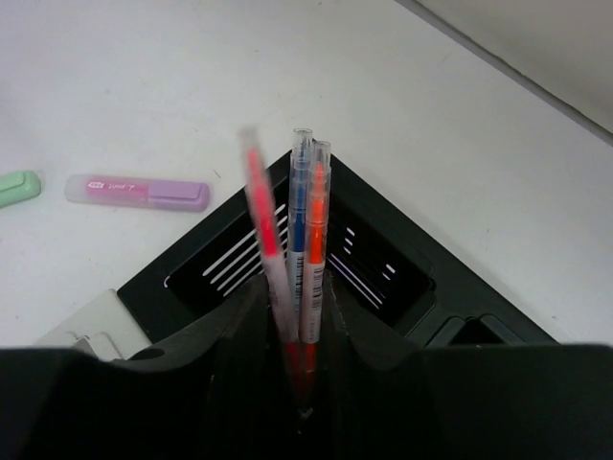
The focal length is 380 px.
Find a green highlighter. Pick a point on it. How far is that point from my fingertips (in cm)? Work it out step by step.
Where the fingertips would meet: pixel (295, 281), depth ≈ 14.9 cm
Green highlighter: pixel (20, 186), depth ≈ 30.2 cm
Ahead = object depth - fingertip depth = 30.2 - 14.9 = 15.3 cm
Right of the fingertips ≈ -22.8 cm
Down from the fingertips ≈ -5.7 cm
Straight-line distance = sqrt(ahead^2 + right^2 + down^2) = sqrt(15.3^2 + (-22.8)^2 + (-5.7)^2) = 28.0 cm
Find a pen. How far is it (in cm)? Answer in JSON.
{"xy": [299, 181], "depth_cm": 15.7}
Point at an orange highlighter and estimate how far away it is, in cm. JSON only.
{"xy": [318, 192], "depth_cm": 15.5}
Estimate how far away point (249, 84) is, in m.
0.359
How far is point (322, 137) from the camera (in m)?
0.332
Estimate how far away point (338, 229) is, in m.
0.179
